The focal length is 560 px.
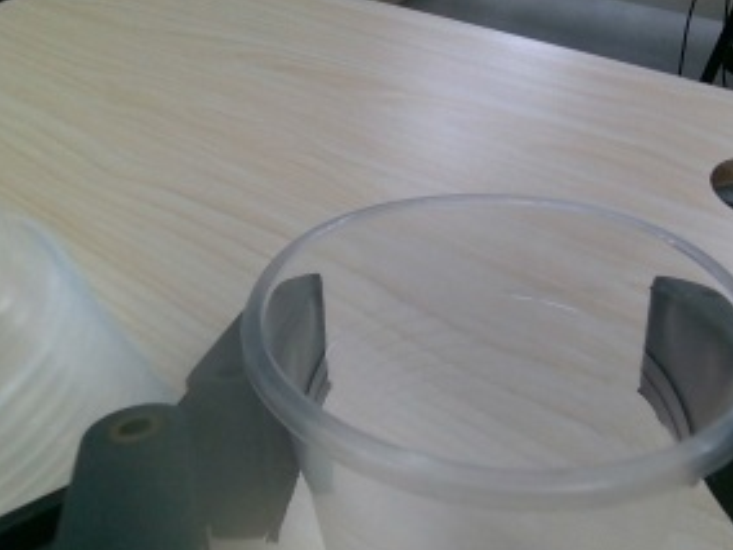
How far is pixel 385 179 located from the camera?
28.3 cm

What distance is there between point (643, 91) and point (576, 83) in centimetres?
4.0

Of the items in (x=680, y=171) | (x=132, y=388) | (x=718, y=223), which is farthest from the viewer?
(x=680, y=171)

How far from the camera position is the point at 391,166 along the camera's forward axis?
11.41 inches

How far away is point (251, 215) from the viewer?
275 millimetres

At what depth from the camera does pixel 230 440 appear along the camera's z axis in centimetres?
7.6

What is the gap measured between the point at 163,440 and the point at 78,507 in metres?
0.01

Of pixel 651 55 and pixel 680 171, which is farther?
pixel 651 55

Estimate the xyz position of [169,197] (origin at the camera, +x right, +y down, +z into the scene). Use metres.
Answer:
(-0.096, -0.038, 0.290)

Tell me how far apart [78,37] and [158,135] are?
6.01 inches

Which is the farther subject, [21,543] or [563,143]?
[563,143]

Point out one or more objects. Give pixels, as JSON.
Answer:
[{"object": "clear plastic cup", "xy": [512, 398]}]

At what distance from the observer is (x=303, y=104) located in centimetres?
33.5

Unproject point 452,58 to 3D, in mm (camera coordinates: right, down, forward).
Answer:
(56, -140, 358)

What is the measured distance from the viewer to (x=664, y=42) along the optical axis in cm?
138.0

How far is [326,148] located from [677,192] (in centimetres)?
18.0

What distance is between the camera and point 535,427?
0.564 feet

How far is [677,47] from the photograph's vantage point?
1.36m
